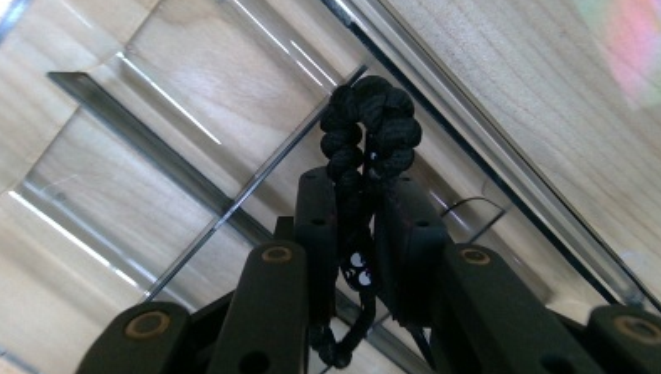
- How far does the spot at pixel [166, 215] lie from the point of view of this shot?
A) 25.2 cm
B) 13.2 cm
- B) 13.2 cm
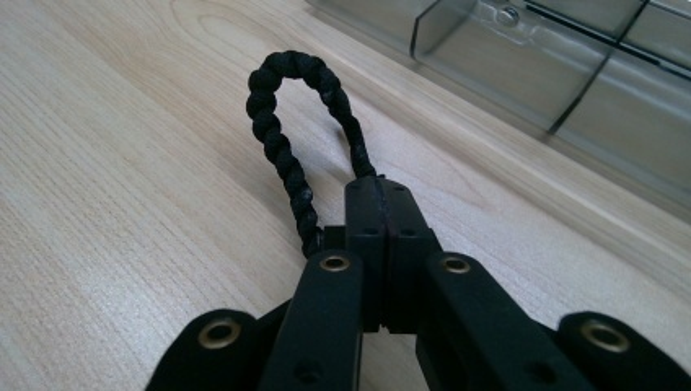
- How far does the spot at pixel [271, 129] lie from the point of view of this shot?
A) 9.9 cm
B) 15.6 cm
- A) 9.9 cm
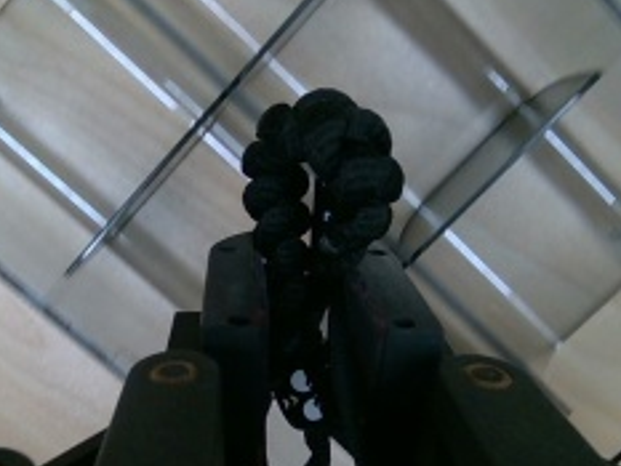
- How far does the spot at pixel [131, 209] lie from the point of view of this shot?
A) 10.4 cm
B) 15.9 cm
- B) 15.9 cm
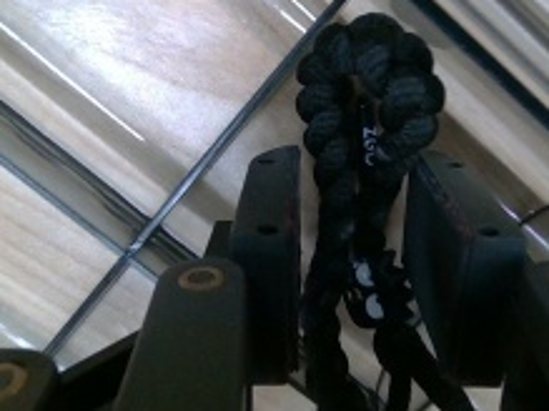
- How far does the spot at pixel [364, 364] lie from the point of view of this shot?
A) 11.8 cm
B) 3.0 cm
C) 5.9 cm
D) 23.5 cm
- A) 11.8 cm
